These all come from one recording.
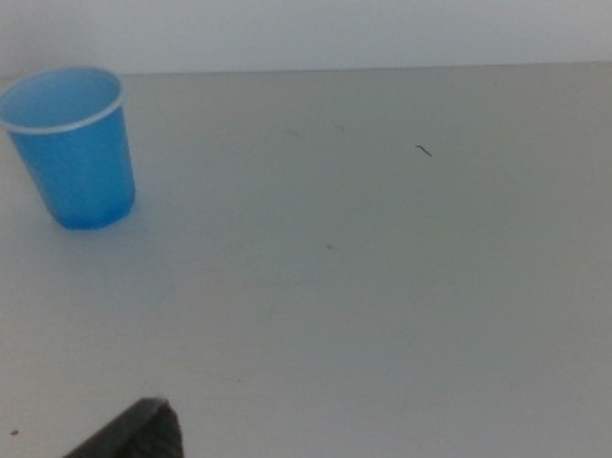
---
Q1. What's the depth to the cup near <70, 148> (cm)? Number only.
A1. 46.2

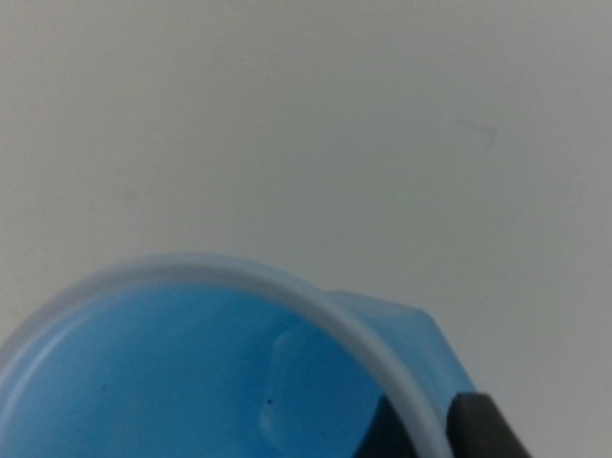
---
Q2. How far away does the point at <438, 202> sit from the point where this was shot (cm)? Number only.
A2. 30.2

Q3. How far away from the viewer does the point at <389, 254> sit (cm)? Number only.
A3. 30.4

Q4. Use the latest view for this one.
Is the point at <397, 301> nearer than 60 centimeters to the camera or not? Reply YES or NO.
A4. YES

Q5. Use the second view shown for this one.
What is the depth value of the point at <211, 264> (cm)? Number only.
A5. 31.6

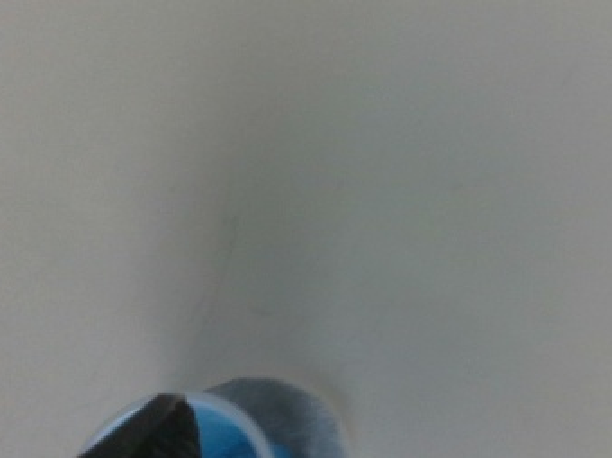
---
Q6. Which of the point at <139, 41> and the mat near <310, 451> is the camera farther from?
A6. point at <139, 41>

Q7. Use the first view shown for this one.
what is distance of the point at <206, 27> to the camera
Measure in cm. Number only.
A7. 63.4

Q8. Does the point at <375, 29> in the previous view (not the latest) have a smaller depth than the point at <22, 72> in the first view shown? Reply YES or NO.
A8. YES

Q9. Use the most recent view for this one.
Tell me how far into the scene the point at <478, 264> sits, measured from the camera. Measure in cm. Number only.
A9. 33.7

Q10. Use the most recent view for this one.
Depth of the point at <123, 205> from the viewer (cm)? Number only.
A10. 39.4

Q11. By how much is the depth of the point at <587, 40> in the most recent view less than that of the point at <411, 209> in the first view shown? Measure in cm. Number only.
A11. 14.8

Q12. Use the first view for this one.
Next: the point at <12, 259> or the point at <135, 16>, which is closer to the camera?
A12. point at <12, 259>

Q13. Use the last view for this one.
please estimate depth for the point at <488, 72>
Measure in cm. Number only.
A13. 35.9

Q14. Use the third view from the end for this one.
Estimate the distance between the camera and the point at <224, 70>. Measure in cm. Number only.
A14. 65.7

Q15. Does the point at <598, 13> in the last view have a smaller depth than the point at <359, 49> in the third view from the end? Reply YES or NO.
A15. YES

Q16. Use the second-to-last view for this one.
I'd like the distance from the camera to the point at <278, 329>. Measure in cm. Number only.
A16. 18.7

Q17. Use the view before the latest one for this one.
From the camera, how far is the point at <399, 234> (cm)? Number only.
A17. 30.4

